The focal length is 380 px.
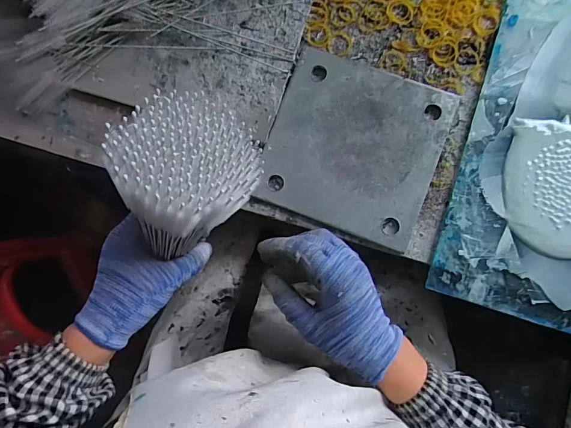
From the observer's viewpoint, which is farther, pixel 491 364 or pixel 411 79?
pixel 491 364

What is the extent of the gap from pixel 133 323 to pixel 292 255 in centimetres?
14.9

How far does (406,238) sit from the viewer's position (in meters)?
0.425

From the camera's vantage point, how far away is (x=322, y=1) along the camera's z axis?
1.523 ft

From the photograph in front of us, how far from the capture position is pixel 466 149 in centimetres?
43.2

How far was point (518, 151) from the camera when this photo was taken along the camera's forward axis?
1.395ft

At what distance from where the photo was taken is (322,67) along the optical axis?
449mm

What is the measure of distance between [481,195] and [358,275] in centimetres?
19.7

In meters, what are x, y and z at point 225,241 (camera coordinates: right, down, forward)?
(-0.084, 0.039, 0.527)

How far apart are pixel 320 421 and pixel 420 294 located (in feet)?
0.958

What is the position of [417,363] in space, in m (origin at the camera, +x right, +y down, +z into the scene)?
(0.124, 0.141, 0.356)

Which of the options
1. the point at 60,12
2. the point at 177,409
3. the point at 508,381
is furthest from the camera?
the point at 508,381

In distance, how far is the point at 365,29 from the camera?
459 mm

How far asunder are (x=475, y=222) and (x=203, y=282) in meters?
0.336

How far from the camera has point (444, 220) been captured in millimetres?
426

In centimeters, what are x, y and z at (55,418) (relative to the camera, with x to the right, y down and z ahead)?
(-17.4, 15.4, 28.5)

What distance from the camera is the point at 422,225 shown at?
16.90 inches

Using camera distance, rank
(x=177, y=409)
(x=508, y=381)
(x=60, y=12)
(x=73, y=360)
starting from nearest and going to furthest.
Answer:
1. (x=177, y=409)
2. (x=73, y=360)
3. (x=60, y=12)
4. (x=508, y=381)

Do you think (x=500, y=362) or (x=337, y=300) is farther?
(x=500, y=362)

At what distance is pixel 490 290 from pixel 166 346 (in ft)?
1.223

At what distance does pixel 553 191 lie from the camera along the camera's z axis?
1.367 ft

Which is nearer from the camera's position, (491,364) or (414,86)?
(414,86)

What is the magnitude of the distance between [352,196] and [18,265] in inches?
31.19
